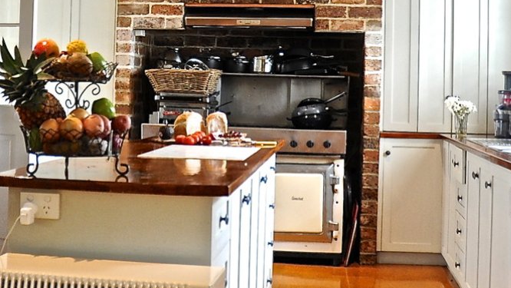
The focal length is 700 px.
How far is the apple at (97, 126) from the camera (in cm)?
217.2
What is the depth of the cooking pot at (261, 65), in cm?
516.0
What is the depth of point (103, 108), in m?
2.34
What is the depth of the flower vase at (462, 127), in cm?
482.8
